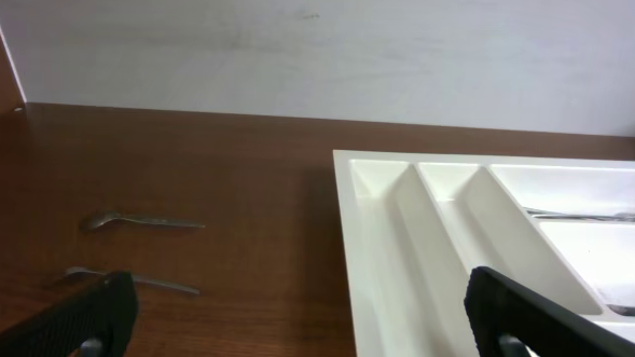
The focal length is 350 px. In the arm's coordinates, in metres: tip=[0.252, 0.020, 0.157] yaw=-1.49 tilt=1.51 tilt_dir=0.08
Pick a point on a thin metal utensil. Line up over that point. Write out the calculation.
Thin metal utensil: pixel (77, 270)
Where the gripper would land: below the picture
Error right in the picture ~ -0.196 m
Error up in the picture ~ 0.156 m
Picture right, in the arm's axes = (cos(yaw), sin(yaw)) = (cos(-1.49), sin(-1.49)) = (0.081, -0.997)
Picture up, in the arm's axes = (-sin(yaw), cos(yaw)) = (0.997, 0.081)
Move = error right * picture right + error up * picture up = -0.196 * (0.081, -0.997) + 0.156 * (0.997, 0.081) = (0.140, 0.208) m
Goal = tip + move = (0.252, 0.020) + (0.140, 0.208) = (0.392, 0.228) m
Distance to move = sqrt(0.140**2 + 0.208**2) = 0.251 m
Lined up to begin with (within 0.02 m)? 0.251 >= 0.02, so no
